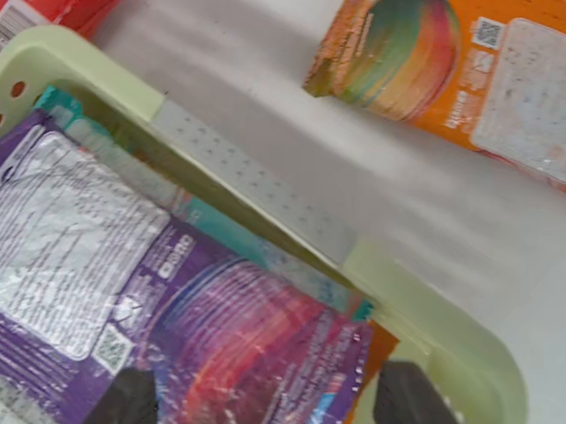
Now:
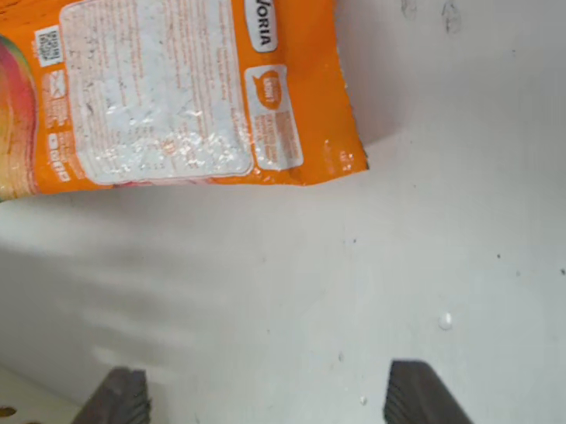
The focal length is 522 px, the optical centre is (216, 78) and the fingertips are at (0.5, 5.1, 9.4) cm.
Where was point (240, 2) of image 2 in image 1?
out of view
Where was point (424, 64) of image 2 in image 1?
out of view
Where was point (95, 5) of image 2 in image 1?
[547, 33]
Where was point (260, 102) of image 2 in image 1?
out of view
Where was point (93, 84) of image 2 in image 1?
[521, 81]
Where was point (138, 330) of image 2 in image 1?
[432, 256]
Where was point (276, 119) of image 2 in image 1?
out of view
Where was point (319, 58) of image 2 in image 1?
out of view
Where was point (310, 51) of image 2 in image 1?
out of view
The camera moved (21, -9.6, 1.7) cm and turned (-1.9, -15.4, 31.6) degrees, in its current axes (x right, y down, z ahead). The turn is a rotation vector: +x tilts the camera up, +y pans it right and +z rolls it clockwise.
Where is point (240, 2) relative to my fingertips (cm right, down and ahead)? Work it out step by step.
Match in image 1: out of view, so can't triangulate
Depth by eye: about 15.2 cm
Right of the camera = (x - centre x) * depth / focal length = (240 - 216) * 15.2 / 522 = 0.7 cm
Down from the camera = (y - centre y) * depth / focal length = (2 - 78) * 15.2 / 522 = -2.2 cm
From the fingertips = (right, down, depth) - fingertips = (0.7, -2.2, 15.2) - (0.5, 5.1, 9.4) = (0.2, -7.3, 5.8) cm
Between the fingers? no
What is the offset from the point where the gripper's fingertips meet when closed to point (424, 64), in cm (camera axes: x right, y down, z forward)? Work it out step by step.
Match in image 1: out of view, so can't triangulate
Depth by eye: about 14.9 cm
Right of the camera = (x - centre x) * depth / focal length = (424 - 216) * 14.9 / 522 = 5.9 cm
Down from the camera = (y - centre y) * depth / focal length = (64 - 78) * 14.9 / 522 = -0.4 cm
From the fingertips = (right, down, depth) - fingertips = (5.9, -0.4, 14.9) - (0.5, 5.1, 9.4) = (5.4, -5.5, 5.5) cm
Between the fingers? no
